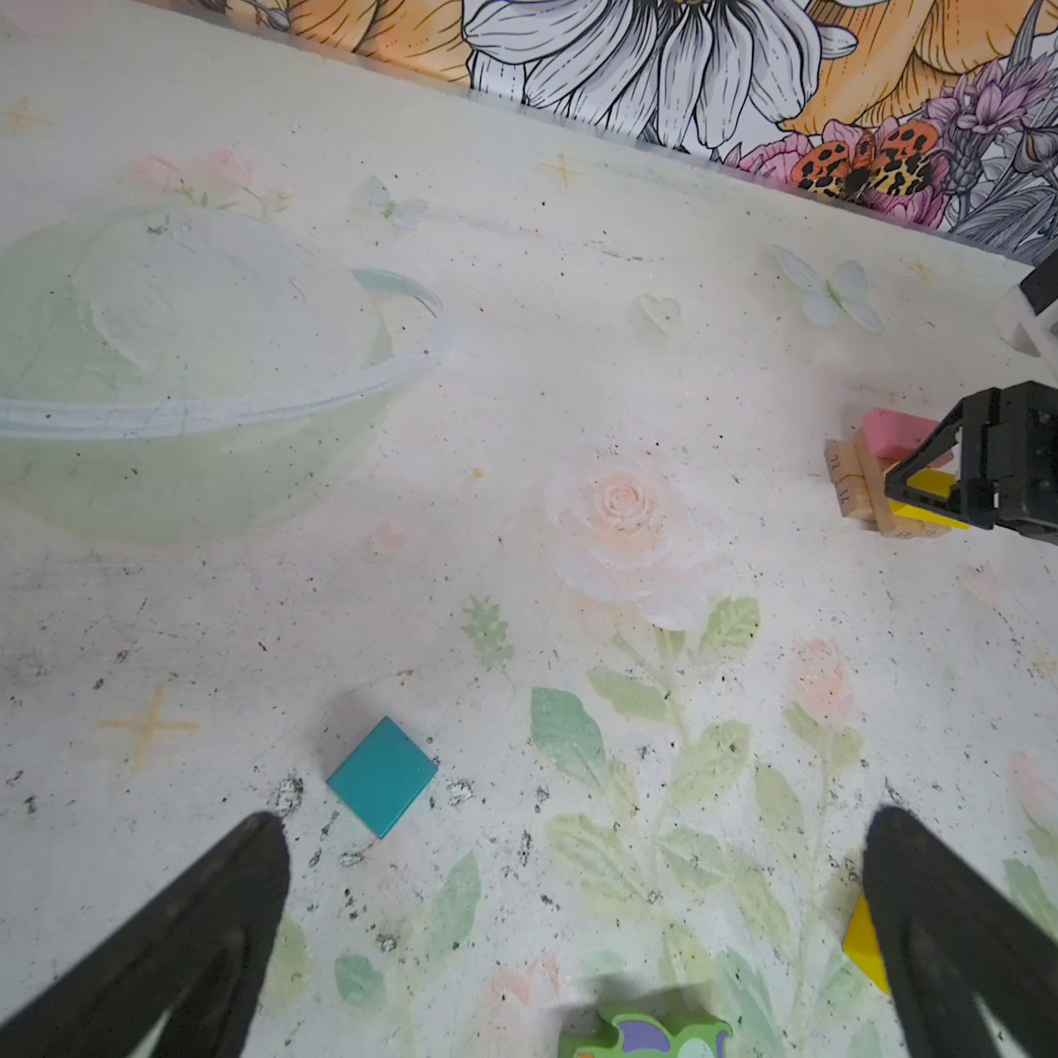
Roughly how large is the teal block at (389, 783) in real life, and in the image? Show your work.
Real span: about 2.9 cm
Edges: (354, 750), (411, 803)
Apparent span = sqrt((411 - 354)^2 + (803 - 750)^2) = 78 px
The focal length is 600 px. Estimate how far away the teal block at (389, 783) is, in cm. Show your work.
Depth = focal length * real span / apparent span = 600 * 2.9 / 78 = 22.3 cm
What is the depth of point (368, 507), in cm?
30.1
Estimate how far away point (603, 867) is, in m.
0.270
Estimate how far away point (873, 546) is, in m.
0.411
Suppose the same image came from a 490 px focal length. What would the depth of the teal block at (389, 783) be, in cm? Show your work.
Depth = focal length * real span / apparent span = 490 * 2.9 / 78 = 18.2 cm
